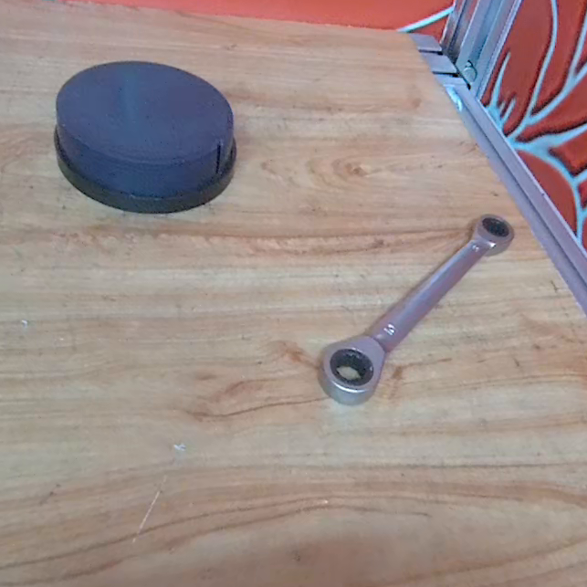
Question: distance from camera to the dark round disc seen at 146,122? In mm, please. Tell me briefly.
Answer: The z-distance from the camera to the dark round disc seen at 146,122 is 274 mm.

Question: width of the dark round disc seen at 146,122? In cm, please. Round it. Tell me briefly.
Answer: The physical width of the dark round disc seen at 146,122 comes out to 8 cm.

